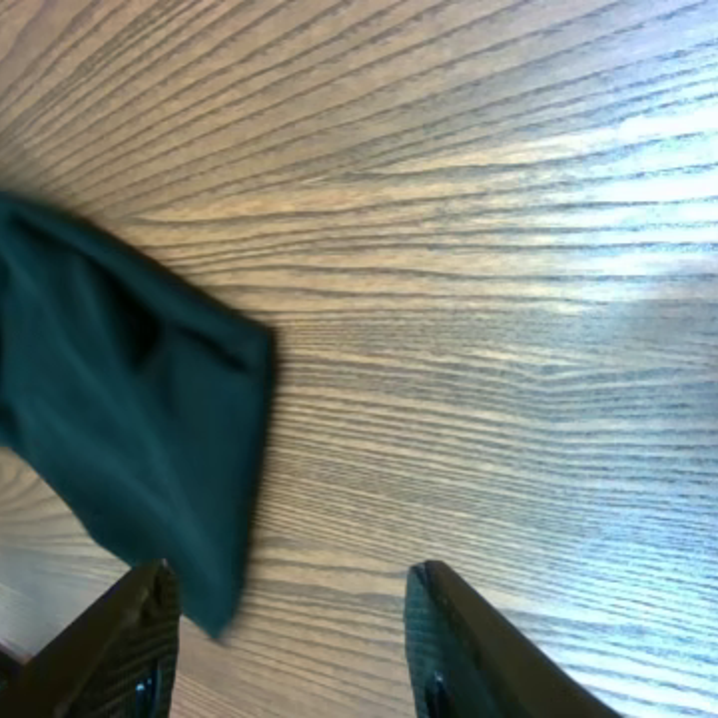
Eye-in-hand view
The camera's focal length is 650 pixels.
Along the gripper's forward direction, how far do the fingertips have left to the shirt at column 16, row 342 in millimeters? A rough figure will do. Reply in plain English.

Still 298 millimetres.

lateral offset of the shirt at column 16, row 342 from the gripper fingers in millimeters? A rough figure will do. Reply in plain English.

172 millimetres left, more or less.

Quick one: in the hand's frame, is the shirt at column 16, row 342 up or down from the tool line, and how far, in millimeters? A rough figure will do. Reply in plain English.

The gripper should go 88 millimetres down.

